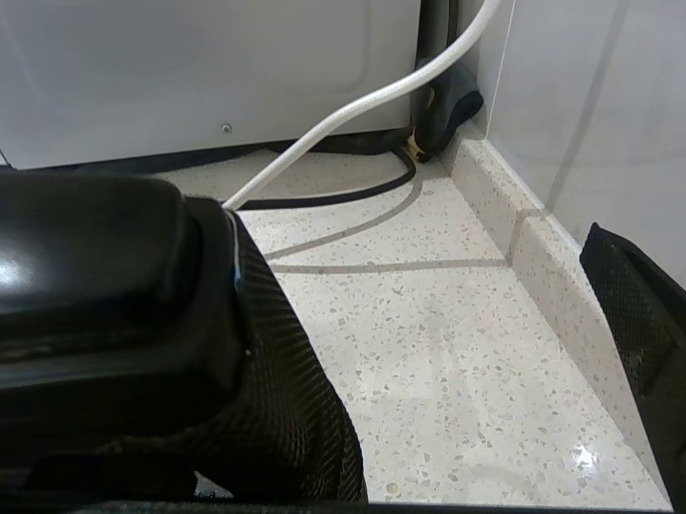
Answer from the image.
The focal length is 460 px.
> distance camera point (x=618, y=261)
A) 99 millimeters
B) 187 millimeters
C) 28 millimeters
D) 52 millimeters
A
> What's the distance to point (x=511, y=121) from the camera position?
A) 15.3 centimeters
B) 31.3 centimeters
B
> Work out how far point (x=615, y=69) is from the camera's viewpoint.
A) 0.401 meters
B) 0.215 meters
B
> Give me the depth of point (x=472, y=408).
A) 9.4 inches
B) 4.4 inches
A
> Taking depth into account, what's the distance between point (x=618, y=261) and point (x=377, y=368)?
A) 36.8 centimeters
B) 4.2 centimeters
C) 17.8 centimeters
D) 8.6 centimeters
C
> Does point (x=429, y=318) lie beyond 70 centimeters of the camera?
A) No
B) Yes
A
